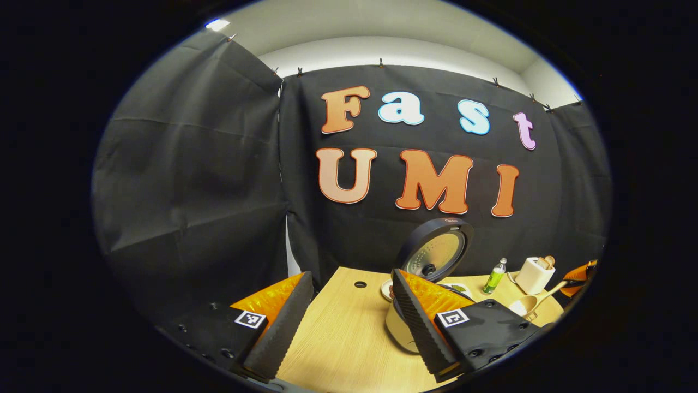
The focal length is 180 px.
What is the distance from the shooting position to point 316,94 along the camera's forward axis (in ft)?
2.840

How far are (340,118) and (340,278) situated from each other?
3.088 ft

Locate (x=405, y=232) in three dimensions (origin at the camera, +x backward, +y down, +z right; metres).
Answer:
(-0.830, 0.189, 0.284)

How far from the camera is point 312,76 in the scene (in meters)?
0.855

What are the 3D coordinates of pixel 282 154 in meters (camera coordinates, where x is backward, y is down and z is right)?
(-0.969, -0.309, -0.405)

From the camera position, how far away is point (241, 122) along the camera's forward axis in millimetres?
634

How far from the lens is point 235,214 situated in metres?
0.636

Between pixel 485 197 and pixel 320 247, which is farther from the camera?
pixel 320 247

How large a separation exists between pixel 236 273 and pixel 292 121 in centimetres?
100.0

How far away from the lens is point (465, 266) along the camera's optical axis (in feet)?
2.449

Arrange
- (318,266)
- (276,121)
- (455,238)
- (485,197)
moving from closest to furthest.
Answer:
(455,238), (485,197), (276,121), (318,266)

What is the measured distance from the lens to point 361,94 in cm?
80.0

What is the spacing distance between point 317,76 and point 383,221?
1.097 m

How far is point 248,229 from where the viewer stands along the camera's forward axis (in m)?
0.707

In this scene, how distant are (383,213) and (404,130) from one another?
0.489 metres

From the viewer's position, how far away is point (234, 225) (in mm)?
622

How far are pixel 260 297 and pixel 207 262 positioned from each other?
2.086ft

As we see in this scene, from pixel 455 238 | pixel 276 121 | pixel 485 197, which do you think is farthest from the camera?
pixel 276 121

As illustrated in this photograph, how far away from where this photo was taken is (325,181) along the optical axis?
94.1 centimetres

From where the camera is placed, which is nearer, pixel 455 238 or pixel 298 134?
pixel 455 238

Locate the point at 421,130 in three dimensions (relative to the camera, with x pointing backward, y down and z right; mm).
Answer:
(-747, -383, 357)

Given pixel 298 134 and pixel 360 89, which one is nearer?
pixel 360 89

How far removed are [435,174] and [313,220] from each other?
767mm
